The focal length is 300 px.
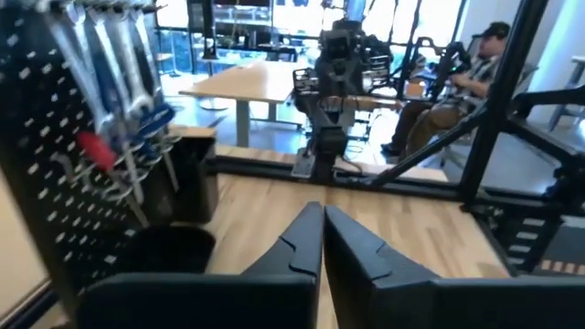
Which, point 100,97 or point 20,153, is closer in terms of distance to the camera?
point 20,153

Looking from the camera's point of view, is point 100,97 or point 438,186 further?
point 438,186

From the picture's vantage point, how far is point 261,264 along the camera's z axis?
0.205 feet

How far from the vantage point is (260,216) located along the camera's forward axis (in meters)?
0.66

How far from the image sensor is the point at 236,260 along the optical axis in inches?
21.08

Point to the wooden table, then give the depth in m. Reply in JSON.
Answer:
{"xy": [411, 219], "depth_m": 0.670}

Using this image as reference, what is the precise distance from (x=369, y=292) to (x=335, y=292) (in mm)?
27

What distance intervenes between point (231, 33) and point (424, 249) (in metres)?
4.26

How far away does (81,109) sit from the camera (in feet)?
1.08

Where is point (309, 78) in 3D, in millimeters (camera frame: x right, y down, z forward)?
(27, -172, 571)

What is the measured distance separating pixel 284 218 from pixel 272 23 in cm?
390.8

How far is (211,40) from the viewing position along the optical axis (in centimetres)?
389.7

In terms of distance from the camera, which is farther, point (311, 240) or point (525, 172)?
point (525, 172)

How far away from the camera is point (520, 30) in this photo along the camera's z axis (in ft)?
1.84

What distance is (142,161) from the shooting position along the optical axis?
40.1cm

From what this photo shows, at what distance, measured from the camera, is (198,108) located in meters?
3.95

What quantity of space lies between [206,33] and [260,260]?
4.33 m

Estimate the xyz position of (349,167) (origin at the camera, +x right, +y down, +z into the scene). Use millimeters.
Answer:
(156, 1, 854)
